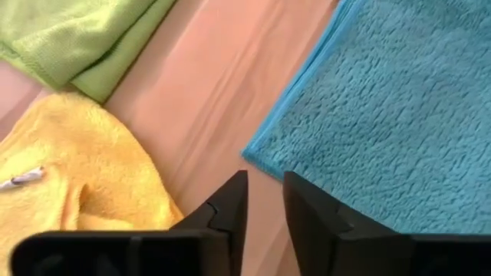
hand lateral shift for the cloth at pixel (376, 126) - Right: 0.07 m.
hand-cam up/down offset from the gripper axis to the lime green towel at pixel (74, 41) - Up: 0.06 m.
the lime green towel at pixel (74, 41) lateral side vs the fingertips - Left.
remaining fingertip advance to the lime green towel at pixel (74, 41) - 0.09 m.
